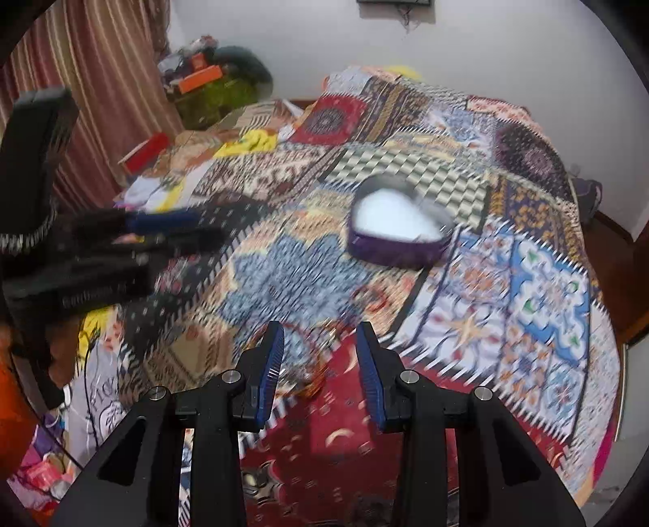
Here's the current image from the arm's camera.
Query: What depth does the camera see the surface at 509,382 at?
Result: 12.2 centimetres.
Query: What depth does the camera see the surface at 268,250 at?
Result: 24.0 centimetres.
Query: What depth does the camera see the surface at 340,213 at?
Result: 26.4 centimetres.
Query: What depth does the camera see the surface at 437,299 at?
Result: 18.1 centimetres.
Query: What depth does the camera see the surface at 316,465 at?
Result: 11.0 centimetres.
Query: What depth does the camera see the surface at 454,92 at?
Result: 59.0 centimetres.
